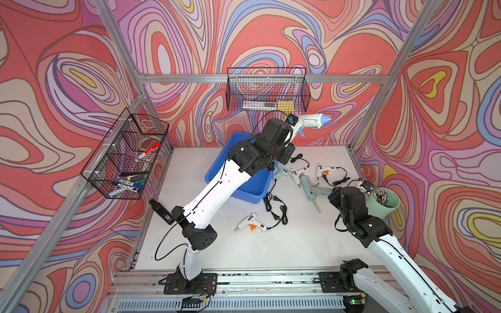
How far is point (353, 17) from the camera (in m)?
0.759
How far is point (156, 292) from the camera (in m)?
0.729
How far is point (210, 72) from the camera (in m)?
0.918
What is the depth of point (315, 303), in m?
0.712
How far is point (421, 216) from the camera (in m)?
0.755
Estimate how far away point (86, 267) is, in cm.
63.9
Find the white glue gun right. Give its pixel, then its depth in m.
(334, 174), 1.090 m
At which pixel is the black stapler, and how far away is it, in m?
(156, 205), 0.937 m
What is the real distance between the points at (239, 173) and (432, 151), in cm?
74.8
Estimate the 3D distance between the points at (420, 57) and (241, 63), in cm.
73.6
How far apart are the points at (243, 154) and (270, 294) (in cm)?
59.4
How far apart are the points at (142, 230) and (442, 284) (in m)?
1.240
